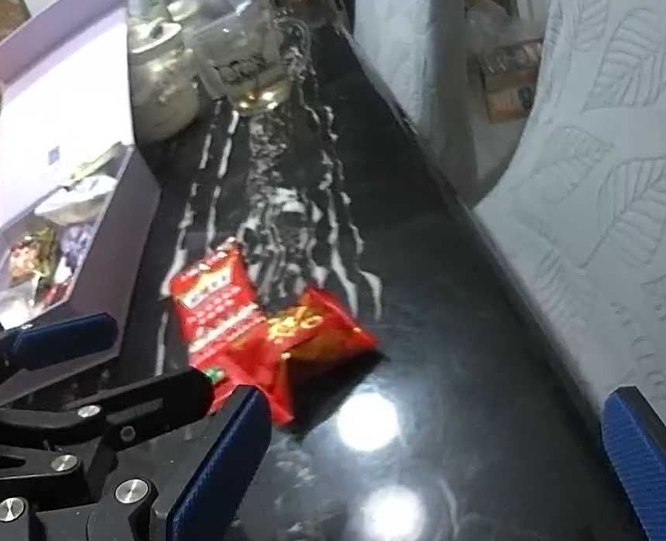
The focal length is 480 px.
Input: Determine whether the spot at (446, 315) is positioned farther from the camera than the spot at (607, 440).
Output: yes
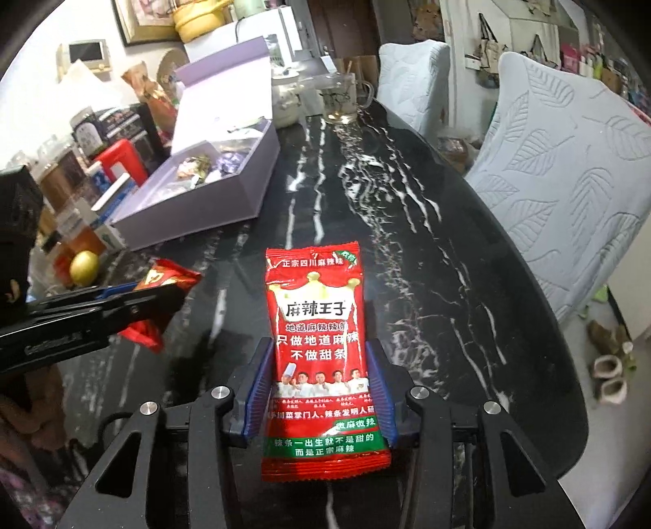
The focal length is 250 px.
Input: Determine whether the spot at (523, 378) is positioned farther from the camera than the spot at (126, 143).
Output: no
